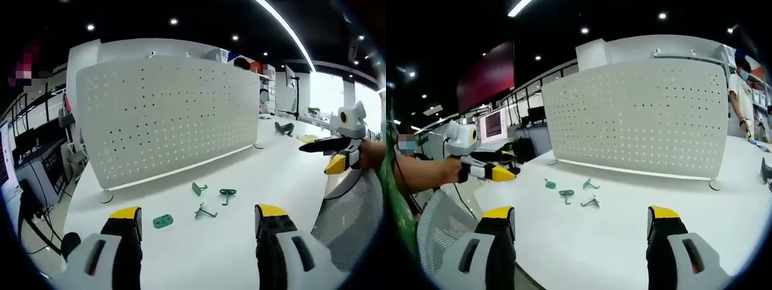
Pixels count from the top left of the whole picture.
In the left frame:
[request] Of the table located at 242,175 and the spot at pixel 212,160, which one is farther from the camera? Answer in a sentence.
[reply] Between the table located at 242,175 and the spot at pixel 212,160, the one that lies farther from the camera is the spot at pixel 212,160.
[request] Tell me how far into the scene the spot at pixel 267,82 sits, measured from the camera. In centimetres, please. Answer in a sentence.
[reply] The spot at pixel 267,82 has a depth from the camera of 372.1 centimetres.
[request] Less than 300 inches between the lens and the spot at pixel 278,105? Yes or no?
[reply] yes
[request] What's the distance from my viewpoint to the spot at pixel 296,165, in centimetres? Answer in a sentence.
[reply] The range from the camera to the spot at pixel 296,165 is 40.5 centimetres.
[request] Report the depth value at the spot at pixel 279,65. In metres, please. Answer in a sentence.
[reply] Relative to the camera, the spot at pixel 279,65 sits at a depth of 3.656 metres.
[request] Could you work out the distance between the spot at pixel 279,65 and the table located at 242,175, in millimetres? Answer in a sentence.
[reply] The table located at 242,175 lies at a distance from the spot at pixel 279,65 of about 5867 millimetres.
